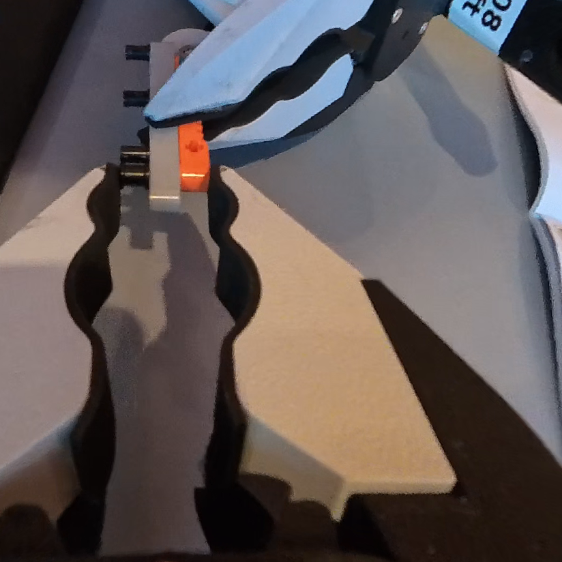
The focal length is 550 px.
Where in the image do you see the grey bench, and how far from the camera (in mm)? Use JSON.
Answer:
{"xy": [403, 198], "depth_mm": 258}

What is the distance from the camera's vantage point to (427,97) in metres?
0.294

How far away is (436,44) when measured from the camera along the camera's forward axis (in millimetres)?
316

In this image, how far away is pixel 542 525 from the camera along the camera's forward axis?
0.070 metres

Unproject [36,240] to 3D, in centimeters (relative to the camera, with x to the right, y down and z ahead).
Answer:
(-4.6, -0.8, 9.7)

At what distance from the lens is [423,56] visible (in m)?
0.306

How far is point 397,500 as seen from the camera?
70mm

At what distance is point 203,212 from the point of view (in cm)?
20.6

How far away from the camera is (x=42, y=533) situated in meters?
0.058

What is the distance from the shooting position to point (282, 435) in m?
0.073

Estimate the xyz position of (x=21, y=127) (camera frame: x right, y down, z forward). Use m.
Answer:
(-0.089, -0.053, 0.169)

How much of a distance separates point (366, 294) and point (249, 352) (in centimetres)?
2.4
